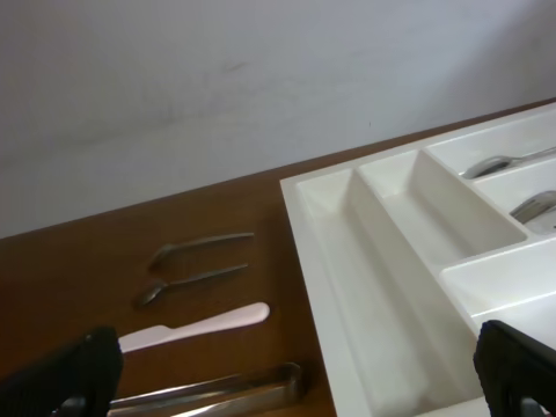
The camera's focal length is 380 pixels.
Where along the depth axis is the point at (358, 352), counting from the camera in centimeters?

28.1cm

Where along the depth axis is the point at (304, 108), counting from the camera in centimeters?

57.7cm

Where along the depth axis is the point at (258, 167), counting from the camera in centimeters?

62.2cm

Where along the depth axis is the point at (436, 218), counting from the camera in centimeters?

39.2cm

